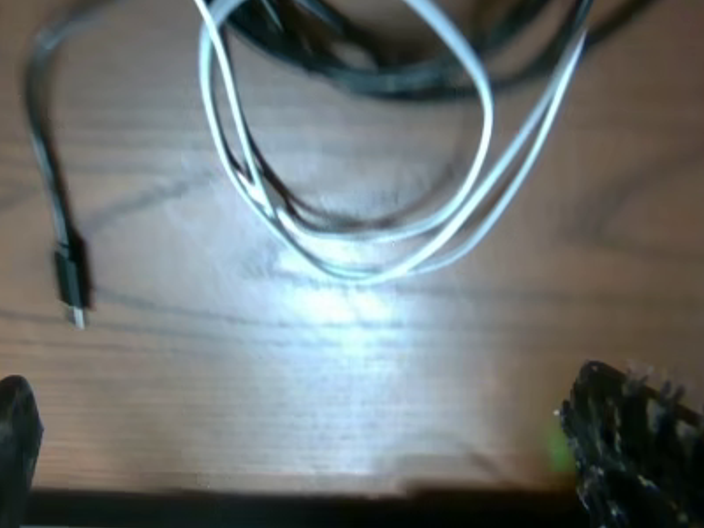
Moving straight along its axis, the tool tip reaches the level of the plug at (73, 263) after 16.2 cm.
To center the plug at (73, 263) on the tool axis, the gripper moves 10.2 cm to the left and 5.6 cm down.
